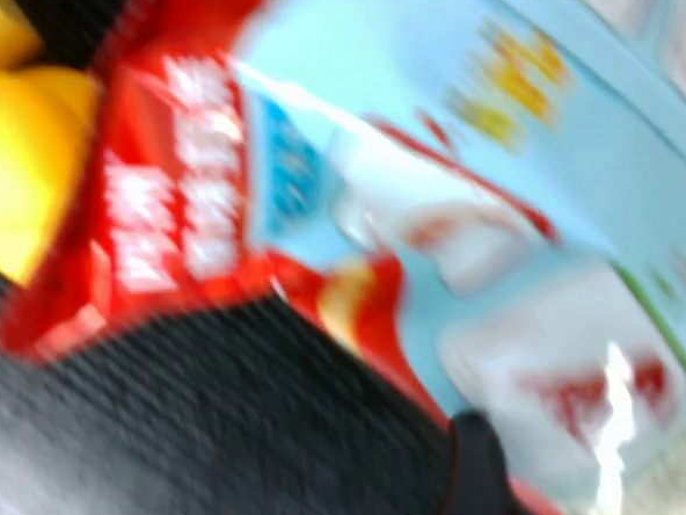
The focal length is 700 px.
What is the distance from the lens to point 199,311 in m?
0.190

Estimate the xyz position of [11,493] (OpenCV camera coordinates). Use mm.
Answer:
(-87, 62, 184)

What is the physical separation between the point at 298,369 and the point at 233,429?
2.5 centimetres

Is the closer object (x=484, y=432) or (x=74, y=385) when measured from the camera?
(x=484, y=432)

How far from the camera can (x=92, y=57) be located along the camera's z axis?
0.172 metres

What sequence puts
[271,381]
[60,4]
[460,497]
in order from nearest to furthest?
[460,497]
[60,4]
[271,381]

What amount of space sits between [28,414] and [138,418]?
0.089ft

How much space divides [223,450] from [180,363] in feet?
0.092

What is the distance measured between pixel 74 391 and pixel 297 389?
5.9cm

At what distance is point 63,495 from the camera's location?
0.616 feet

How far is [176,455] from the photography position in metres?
0.194

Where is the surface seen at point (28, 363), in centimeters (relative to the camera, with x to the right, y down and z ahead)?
(-8.0, 2.7, 18.1)

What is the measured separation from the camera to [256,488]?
201mm

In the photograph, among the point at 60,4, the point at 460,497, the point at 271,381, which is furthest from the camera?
the point at 271,381

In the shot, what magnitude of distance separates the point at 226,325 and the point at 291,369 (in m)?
0.022

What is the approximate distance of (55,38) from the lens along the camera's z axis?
170 millimetres

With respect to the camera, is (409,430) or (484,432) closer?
(484,432)

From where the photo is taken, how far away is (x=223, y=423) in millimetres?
196

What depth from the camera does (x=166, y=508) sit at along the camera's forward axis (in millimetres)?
195

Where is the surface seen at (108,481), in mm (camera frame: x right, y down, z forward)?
(-63, 61, 190)

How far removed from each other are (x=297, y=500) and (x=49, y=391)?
7.5 centimetres

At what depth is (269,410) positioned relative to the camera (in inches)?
7.80

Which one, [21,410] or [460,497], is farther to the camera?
[21,410]
